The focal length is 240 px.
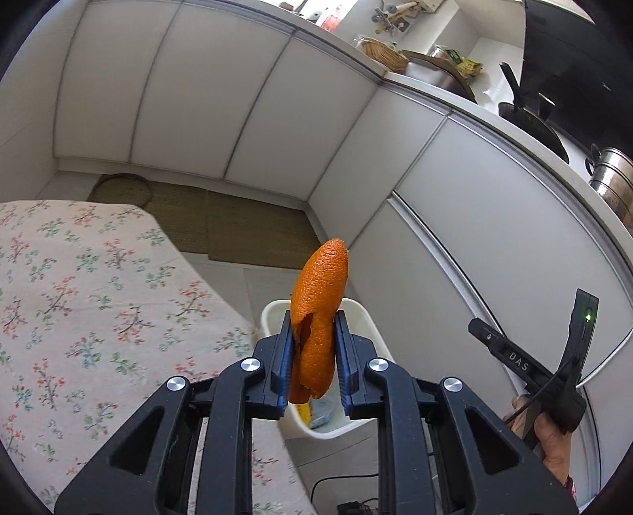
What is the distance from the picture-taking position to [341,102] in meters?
0.797

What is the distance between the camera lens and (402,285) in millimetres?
644

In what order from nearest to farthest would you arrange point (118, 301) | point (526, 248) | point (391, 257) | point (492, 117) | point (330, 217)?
point (118, 301) → point (526, 248) → point (492, 117) → point (391, 257) → point (330, 217)

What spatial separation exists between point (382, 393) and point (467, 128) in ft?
2.266

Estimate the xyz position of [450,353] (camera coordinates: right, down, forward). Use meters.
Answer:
(0.321, 0.227, 0.491)

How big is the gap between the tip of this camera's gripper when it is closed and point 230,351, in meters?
0.202

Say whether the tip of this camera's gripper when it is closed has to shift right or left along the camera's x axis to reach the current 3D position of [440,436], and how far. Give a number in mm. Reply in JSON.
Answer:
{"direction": "right", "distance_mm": 36}

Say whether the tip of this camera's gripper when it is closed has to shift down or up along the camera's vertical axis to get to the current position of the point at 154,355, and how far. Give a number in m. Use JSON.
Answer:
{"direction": "down", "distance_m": 0.077}

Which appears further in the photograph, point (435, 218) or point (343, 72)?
point (343, 72)

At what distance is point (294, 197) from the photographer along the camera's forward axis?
109.3 cm

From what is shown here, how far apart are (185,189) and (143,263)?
694mm

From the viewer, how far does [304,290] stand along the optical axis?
110 mm

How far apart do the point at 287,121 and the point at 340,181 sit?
312mm

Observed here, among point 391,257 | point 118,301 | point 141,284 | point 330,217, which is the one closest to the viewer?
point 118,301

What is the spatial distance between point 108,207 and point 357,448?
2.500 feet

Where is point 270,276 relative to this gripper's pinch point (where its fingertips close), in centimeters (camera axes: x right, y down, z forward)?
(-14.9, 2.3, 65.6)

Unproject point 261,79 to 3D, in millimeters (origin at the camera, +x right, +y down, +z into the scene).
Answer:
(-184, -600, 646)

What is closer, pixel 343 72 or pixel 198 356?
pixel 198 356

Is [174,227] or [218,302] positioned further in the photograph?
[174,227]

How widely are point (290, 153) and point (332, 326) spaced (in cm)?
92.5

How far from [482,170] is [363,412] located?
618 millimetres

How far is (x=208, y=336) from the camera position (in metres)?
0.279

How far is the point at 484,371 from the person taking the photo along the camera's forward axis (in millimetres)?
407

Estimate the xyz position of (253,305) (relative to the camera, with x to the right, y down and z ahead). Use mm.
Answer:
(-179, 132, 673)

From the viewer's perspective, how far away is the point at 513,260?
39.7cm

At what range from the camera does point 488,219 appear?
0.455 meters

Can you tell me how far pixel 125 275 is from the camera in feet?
0.855
